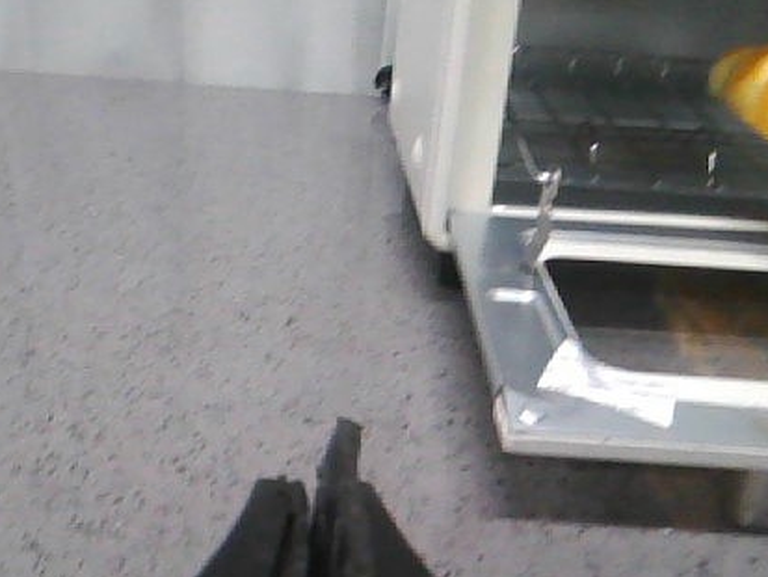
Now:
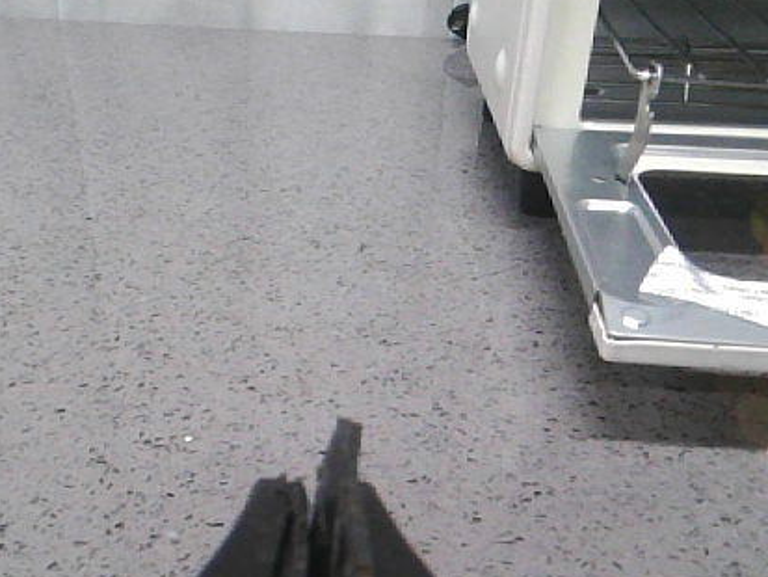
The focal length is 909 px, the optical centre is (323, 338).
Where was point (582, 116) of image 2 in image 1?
[493, 201]
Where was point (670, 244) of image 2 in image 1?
[568, 336]
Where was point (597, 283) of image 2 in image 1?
[501, 377]
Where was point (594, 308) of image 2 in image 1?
[497, 400]
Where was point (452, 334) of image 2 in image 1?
[374, 411]
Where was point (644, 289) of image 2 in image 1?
[542, 384]
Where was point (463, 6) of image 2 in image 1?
[388, 70]
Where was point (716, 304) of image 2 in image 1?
[606, 399]
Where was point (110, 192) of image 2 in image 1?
[45, 261]
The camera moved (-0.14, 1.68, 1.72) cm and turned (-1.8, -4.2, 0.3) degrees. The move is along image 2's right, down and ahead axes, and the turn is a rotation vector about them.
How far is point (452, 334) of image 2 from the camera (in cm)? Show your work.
Same point in image 1: (374, 411)
Lens distortion: small
Corrected for the turn = (374, 411) rotated by (1.8, 4.2, -0.3) degrees = (441, 382)
Shift in y = 382 - 334 = 48 px
Pixels from centre = 382 - 338 = 44 px
Depth = (focal length * move down - pixels from centre * move ahead) / shift = (909 * 1.68 - 44 * 1.72) / 48 = (1527.12 - 75.68) / 48 = 1451.44 / 48 = 30.2 cm
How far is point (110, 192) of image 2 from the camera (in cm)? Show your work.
Same point in image 1: (45, 261)
Lens distortion: small
Corrected for the turn = (45, 261) rotated by (1.8, 4.2, -0.3) degrees = (115, 235)
Shift in y = 235 - 192 = 43 px
Pixels from centre = 235 - 338 = -103 px
Depth = (focal length * move down - pixels from centre * move ahead) / shift = (909 * 1.68 - (-103) * 1.72) / 43 = (1527.12 - (-177.16)) / 43 = 1704.28 / 43 = 39.6 cm
